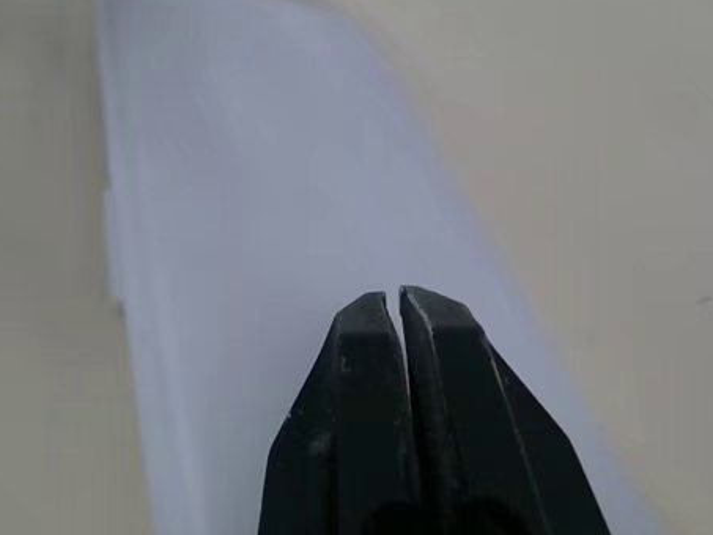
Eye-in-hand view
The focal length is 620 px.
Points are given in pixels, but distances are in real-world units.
[INFO] pixel (325, 373) / pixel (320, 405) distance: 0.5 cm
[INFO] distance camera to pixel (340, 326): 7.9 cm
[INFO] distance from camera to pixel (277, 450): 6.5 cm
[INFO] true distance pixel (340, 326) to pixel (428, 384): 1.4 cm
[INFO] camera range to pixel (428, 384): 7.2 cm
[INFO] pixel (325, 373) camera distance: 7.2 cm
[INFO] viewer distance to pixel (454, 411): 6.6 cm
